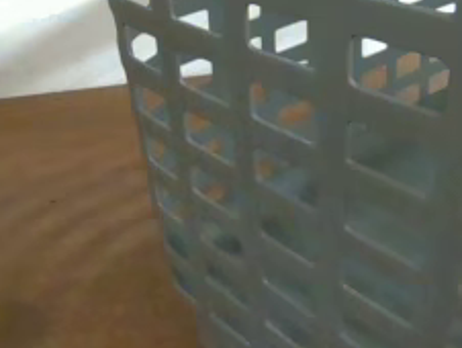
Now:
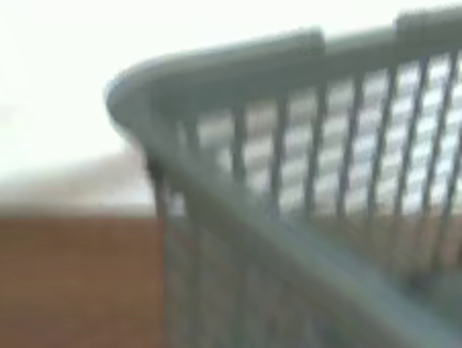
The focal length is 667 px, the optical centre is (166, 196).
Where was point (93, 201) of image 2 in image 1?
[52, 78]
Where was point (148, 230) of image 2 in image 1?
[120, 96]
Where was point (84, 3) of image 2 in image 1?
out of view
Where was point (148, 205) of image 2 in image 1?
[118, 78]
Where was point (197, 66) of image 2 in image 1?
out of view
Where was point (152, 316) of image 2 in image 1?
[132, 181]
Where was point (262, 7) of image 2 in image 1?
out of view
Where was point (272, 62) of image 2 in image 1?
out of view
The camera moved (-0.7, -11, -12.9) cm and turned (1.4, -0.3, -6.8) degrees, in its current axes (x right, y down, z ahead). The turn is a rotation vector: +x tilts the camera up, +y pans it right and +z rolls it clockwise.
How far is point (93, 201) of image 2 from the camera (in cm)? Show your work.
Same point in image 1: (52, 78)
Lens distortion: small
With the camera's turn undone = (52, 78) rotated by (-1.4, 0.3, 6.8) degrees = (70, 82)
Parallax in y = 82 - 201 = -119 px
Pixels from centre = 82 - 196 = -114 px
Depth = (focal length · move down - pixels from centre · move ahead) / parallax = (667 · (-11) - (-114) · (-12.9)) / (-119) = (-7337 - 1470.6) / (-119) = -8807.6 / (-119) = 74.0 cm
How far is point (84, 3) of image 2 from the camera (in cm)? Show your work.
Same point in image 1: out of view, so can't triangulate
Estimated depth ≈ 63.2 cm
